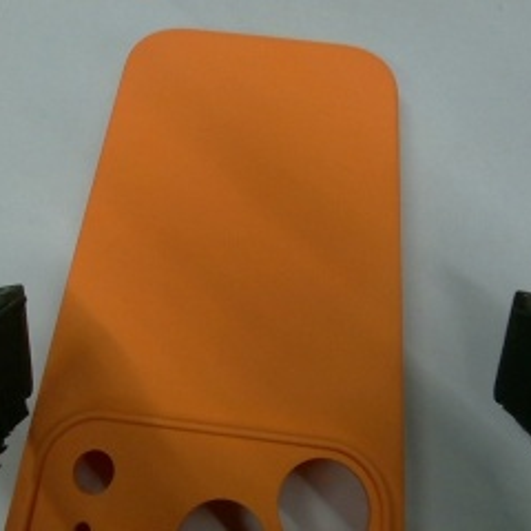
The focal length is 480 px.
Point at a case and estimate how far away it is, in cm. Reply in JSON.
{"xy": [244, 222], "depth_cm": 11.1}
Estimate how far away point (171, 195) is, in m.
0.114
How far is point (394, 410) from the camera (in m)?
0.095
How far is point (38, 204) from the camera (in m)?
0.127
